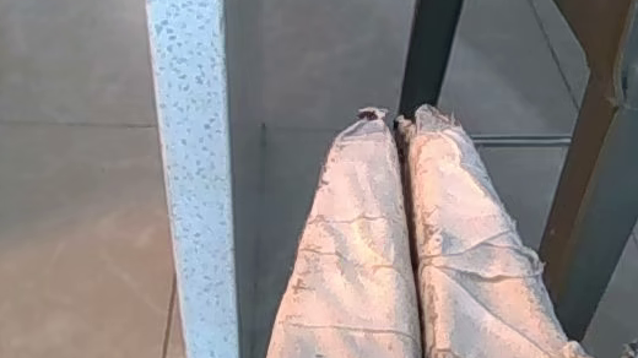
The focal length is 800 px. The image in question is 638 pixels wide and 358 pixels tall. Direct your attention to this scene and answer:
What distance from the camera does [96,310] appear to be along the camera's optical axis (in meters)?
0.969

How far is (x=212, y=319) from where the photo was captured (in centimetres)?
58.6

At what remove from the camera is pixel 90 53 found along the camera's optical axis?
4.559ft

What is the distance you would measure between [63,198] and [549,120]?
0.771 meters

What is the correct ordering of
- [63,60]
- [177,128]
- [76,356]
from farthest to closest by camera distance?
[63,60] > [76,356] > [177,128]

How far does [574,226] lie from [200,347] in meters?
0.297

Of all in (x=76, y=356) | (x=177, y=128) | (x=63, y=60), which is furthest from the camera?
(x=63, y=60)

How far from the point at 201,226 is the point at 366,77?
0.889 m

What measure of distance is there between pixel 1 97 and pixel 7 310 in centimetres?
45.2

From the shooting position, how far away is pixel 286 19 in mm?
1507

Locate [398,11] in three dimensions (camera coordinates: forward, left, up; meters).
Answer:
(1.546, -0.157, 0.327)

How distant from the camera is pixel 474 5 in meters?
1.587

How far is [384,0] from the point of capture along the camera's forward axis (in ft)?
5.157

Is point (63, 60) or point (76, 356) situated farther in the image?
point (63, 60)

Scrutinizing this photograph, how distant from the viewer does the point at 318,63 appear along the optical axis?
4.583ft

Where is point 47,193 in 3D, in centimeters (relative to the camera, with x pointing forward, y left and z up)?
(111.8, 37.8, -1.9)

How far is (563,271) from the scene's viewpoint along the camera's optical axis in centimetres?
49.1

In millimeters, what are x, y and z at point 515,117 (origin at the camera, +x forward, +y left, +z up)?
(1311, -328, 104)

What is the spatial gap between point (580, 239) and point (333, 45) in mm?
1021

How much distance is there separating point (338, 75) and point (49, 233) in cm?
56.0

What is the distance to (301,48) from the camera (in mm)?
1428

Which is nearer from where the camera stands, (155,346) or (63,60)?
(155,346)
